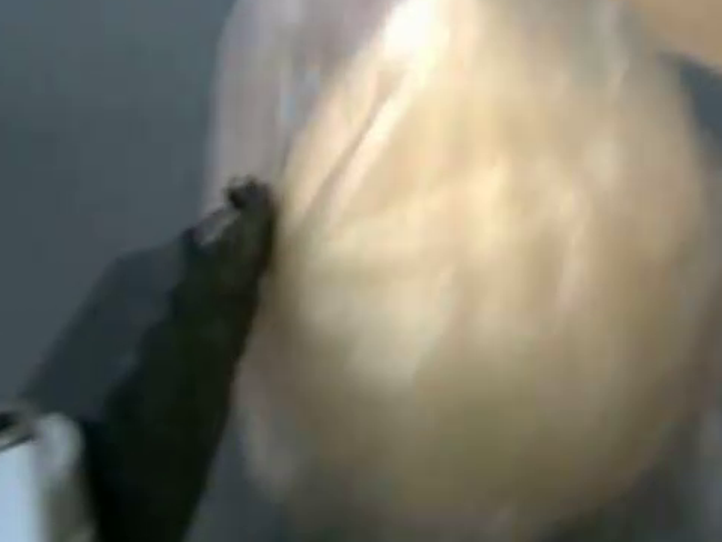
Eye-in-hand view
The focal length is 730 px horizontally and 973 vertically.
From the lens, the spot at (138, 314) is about 10.0 cm away.
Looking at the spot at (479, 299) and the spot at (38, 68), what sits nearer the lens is the spot at (479, 299).
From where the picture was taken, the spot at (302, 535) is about 13.8 cm away.
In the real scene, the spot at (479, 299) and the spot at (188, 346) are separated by 4.1 cm, point to point.
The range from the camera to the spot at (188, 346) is 10.3 cm.
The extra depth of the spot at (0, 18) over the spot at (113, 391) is 16.1 cm.
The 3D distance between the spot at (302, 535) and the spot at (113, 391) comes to 5.9 cm.
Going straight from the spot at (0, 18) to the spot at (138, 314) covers 18.4 cm.
